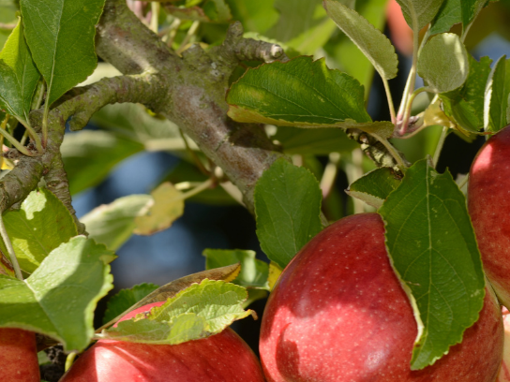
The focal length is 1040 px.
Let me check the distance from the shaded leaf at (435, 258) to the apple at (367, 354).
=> 33 mm
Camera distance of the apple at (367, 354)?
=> 292 mm
